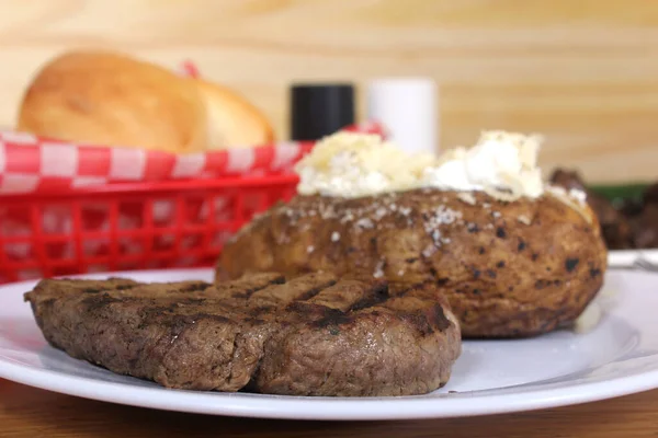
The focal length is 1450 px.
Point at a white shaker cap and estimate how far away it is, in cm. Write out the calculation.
Location: (406, 112)
Edges: (378, 79), (438, 149)
Size in the image = √((438 - 378)² + (149 - 79)²) = 92 px
Physical size ≈ 5.3 cm
Depth = focal length × physical size / size in the image = 1450 × 5.3 / 92 = 83.5 cm
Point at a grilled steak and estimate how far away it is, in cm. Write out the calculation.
Location: (256, 333)
Edges: (35, 317), (460, 346)
Size in the image = √((460 - 35)² + (346 - 317)²) = 426 px
Physical size ≈ 12.4 cm
Depth = focal length × physical size / size in the image = 1450 × 12.4 / 426 = 42.2 cm
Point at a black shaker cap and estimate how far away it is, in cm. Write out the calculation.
Location: (320, 110)
Edges: (291, 124), (353, 94)
Size in the image = √((353 - 291)² + (124 - 94)²) = 69 px
Physical size ≈ 3.6 cm
Depth = focal length × physical size / size in the image = 1450 × 3.6 / 69 = 75.7 cm
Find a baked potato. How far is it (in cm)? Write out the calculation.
Location: (444, 251)
Edges: (240, 231), (605, 267)
Size in the image = √((605 - 240)² + (267 - 231)²) = 367 px
Physical size ≈ 12.7 cm
Depth = focal length × physical size / size in the image = 1450 × 12.7 / 367 = 50.2 cm
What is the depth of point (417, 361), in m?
0.43
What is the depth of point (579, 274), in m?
0.51
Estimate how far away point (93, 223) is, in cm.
58.2
